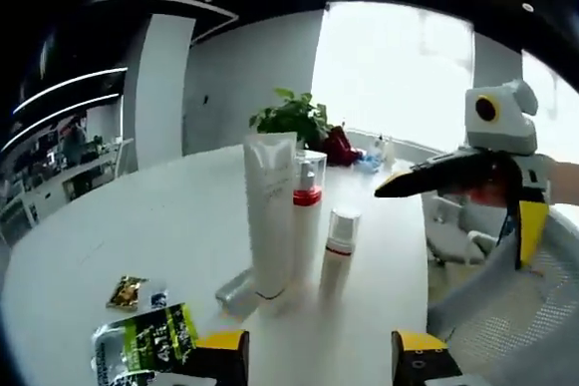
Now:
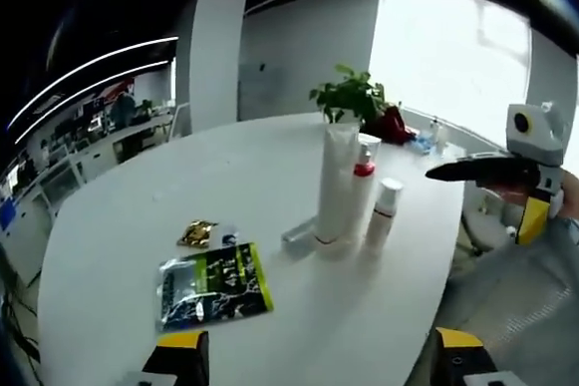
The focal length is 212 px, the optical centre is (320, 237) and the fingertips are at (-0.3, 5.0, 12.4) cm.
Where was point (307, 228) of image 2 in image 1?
[244, 281]
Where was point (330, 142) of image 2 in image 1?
[253, 158]
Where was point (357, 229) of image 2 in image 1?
[308, 276]
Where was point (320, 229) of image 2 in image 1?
[260, 282]
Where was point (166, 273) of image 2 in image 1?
[98, 343]
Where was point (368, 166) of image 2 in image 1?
[313, 191]
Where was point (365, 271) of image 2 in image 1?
[325, 326]
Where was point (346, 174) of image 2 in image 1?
[285, 205]
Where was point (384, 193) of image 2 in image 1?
[338, 224]
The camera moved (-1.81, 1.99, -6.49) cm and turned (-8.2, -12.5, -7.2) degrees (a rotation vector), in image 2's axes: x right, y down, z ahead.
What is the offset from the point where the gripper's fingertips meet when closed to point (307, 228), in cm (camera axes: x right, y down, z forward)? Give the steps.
In image 1: (244, 281)
Lens distortion: too large to triangulate
Depth by eye ≈ 31.8 cm
Right of the camera = (x − centre x) × depth ÷ focal length = (307 − 320) × 31.8 ÷ 212 = -2.0 cm
Down from the camera = (y − centre y) × depth ÷ focal length = (228 − 237) × 31.8 ÷ 212 = -1.3 cm
Offset = (right, down, depth) − fingertips = (-2.0, -1.3, 31.8) − (-0.3, 5.0, 12.4) = (-1.7, -6.3, 19.4) cm
Is that point where the fingertips would close? no
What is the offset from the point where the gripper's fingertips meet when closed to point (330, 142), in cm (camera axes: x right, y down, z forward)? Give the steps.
In image 1: (253, 158)
Lens distortion: too large to triangulate
Depth by eye ≈ 19.5 cm
Right of the camera ≈ 1.0 cm
Down from the camera ≈ -9.4 cm
Offset = (right, down, depth) − fingertips = (1.0, -9.4, 19.5) − (-0.3, 5.0, 12.4) = (1.3, -14.4, 7.1) cm
Is that point where the fingertips would close? no
